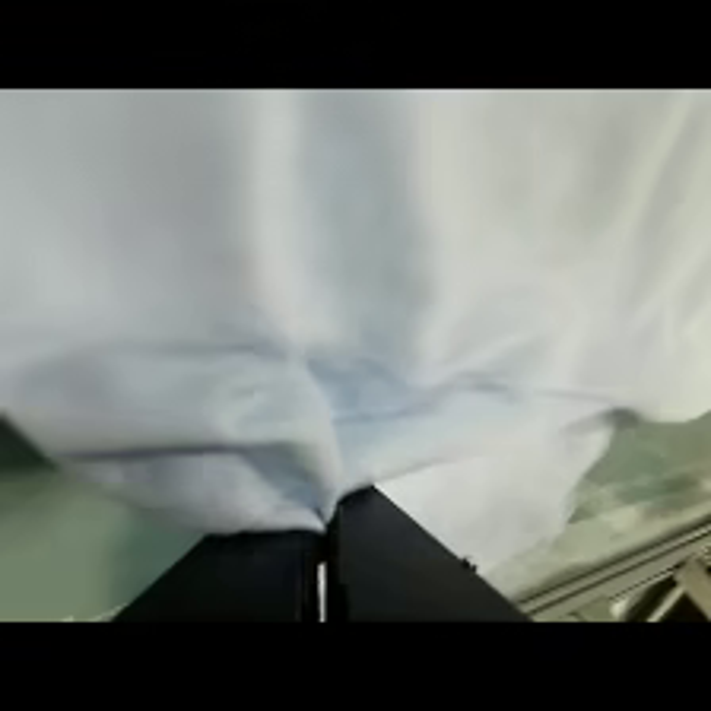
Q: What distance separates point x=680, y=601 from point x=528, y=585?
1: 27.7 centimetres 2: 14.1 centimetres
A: 1
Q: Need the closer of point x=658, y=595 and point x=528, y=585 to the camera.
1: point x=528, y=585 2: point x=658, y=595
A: 1
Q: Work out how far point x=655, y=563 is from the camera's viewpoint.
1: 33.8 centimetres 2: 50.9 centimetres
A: 2
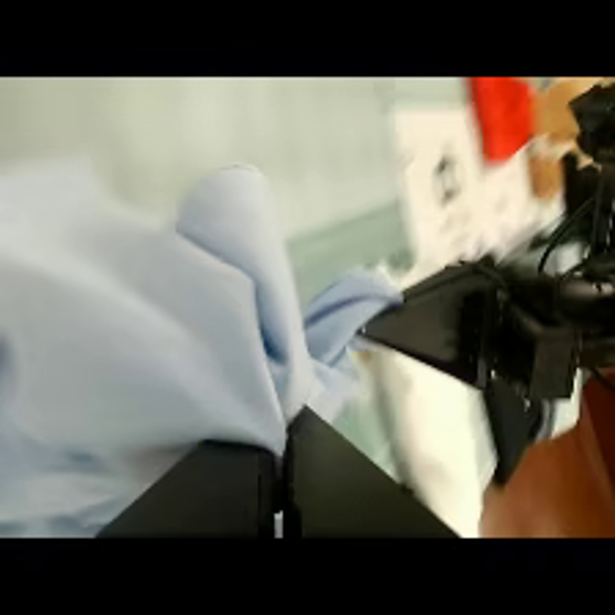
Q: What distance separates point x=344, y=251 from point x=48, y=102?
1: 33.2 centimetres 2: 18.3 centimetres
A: 1
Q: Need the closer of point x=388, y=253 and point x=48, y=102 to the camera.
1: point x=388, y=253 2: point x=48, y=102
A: 2
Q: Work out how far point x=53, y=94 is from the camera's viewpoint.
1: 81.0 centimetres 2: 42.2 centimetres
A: 2
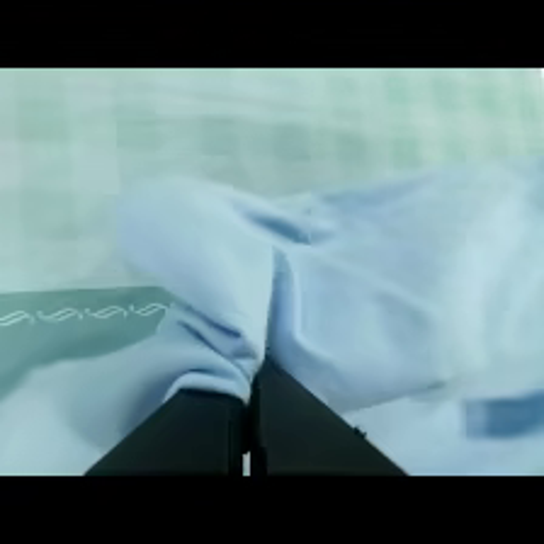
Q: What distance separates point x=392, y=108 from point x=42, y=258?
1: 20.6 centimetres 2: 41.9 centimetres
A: 2
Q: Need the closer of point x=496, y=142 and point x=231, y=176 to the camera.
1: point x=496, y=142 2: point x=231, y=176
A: 2
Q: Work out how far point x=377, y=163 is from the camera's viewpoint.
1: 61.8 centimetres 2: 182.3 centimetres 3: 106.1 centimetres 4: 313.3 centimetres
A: 1
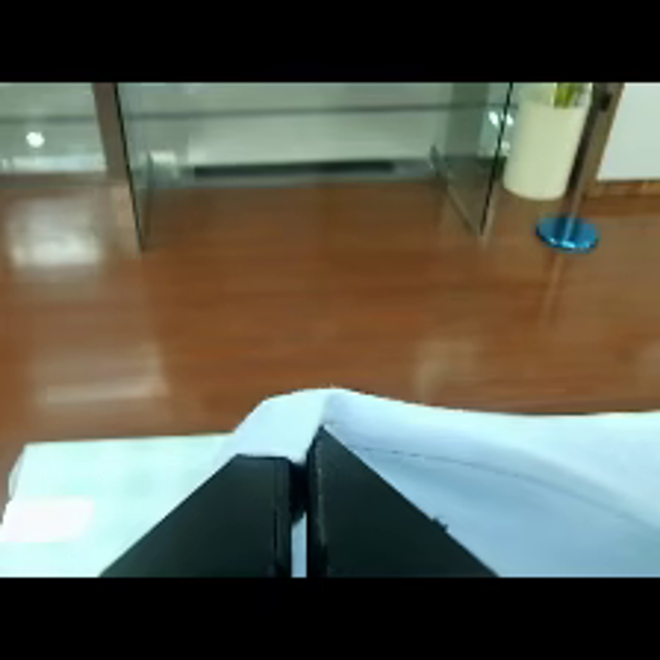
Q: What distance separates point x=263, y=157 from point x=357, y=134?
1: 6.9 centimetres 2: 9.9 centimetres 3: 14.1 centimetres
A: 3
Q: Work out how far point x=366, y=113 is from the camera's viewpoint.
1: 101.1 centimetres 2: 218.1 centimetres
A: 1
